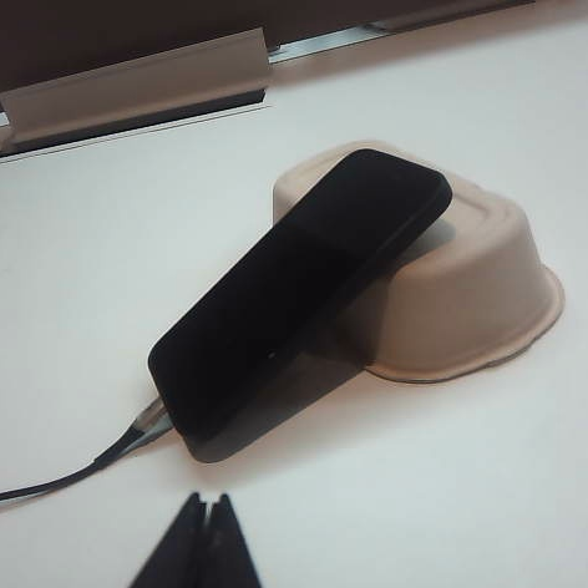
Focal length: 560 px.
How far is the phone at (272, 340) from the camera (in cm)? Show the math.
Actual size ≈ 16.4 cm
Endpoints: (180, 433), (440, 173)
Size in pixels = √((440 − 180)² + (433 − 173)²) = 368 px
Distance from the camera = focal length × actual size / size in pixels = 560 × 16.4 / 368 = 25.0 cm
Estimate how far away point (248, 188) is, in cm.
47.1
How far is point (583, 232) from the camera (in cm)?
31.7
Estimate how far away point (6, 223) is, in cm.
54.7
